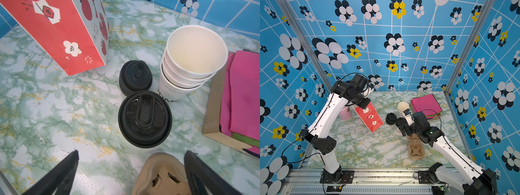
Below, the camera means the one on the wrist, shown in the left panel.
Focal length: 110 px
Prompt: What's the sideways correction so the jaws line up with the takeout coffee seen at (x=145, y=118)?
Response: Right by 2.4 cm.

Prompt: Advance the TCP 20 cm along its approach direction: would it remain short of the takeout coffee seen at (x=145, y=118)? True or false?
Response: False.

